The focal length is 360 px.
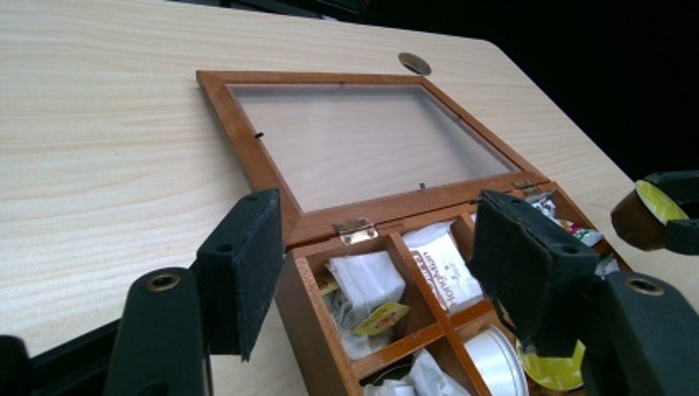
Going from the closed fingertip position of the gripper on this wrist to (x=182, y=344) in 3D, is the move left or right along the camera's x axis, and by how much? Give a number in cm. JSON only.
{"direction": "left", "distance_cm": 3.4}

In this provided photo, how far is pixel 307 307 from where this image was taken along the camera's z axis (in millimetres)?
177

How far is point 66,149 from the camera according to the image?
0.745 ft

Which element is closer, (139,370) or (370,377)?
(139,370)

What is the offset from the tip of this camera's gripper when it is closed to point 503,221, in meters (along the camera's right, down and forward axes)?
(0.028, -0.002, -0.025)

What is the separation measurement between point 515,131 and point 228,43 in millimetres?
361

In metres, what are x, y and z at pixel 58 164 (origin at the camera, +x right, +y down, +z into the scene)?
(-0.180, -0.021, 0.219)

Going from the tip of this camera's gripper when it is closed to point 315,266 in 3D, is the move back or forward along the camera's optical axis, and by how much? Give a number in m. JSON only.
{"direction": "forward", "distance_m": 0.080}

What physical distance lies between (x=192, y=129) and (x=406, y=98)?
241 millimetres

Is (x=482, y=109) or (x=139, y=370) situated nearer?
(x=139, y=370)

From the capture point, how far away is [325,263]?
7.73 inches

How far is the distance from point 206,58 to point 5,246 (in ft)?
0.714

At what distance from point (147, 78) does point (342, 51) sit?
22.3 centimetres

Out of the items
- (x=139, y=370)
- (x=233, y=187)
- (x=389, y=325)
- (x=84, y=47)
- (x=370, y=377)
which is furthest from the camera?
(x=84, y=47)

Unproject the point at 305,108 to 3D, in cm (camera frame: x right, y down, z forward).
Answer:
(-4.1, -8.5, 33.8)

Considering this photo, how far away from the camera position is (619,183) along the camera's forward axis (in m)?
0.482

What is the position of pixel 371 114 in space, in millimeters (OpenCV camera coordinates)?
(23, -86, 371)

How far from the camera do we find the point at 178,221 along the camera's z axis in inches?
8.87

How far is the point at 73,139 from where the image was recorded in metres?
0.233

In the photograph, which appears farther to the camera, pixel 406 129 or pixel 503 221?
pixel 406 129

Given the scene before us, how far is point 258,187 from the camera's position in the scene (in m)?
0.214

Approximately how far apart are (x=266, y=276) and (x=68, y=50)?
305mm

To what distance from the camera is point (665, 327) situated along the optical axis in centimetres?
5.5

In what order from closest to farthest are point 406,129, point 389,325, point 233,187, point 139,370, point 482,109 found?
point 139,370 < point 389,325 < point 233,187 < point 406,129 < point 482,109

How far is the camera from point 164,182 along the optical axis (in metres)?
0.238

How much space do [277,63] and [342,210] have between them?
218 millimetres

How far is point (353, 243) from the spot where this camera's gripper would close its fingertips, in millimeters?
90
